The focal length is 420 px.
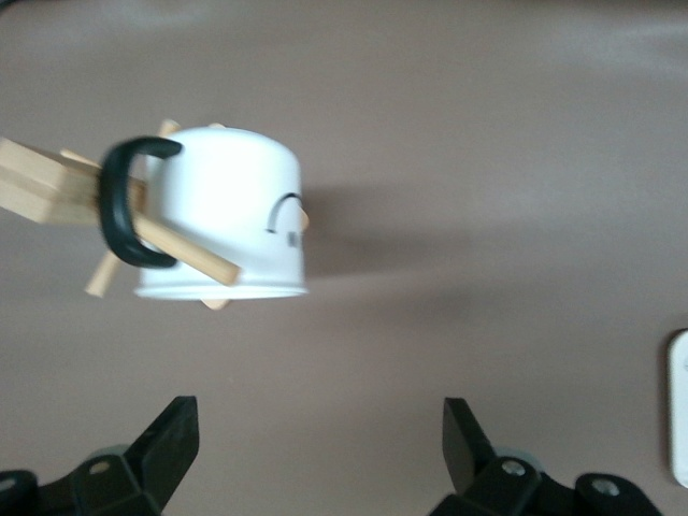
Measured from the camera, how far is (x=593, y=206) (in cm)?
53.3

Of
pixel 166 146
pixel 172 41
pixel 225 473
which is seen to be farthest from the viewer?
pixel 225 473

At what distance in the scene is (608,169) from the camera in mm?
531

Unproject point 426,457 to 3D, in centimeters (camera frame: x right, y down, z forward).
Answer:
(10.2, 25.3, 53.8)

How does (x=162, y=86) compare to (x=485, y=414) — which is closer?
(x=162, y=86)

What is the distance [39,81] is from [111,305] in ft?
0.885

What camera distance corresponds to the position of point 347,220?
0.510 meters

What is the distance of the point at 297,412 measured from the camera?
1.709 feet

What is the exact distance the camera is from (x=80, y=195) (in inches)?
7.15

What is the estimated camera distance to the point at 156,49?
48.0 centimetres

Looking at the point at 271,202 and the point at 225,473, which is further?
the point at 225,473

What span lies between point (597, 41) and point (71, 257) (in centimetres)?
69.6

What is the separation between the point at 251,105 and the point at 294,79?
0.060 metres

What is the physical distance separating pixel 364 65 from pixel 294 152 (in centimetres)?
13.5

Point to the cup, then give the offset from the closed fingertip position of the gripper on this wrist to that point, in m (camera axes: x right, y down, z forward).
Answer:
[231,215], offset (-0.050, -0.087, 0.053)

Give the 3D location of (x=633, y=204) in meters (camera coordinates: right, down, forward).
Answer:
(0.372, -0.075, 0.537)

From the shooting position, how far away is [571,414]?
0.549 m

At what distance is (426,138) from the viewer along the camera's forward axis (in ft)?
1.675
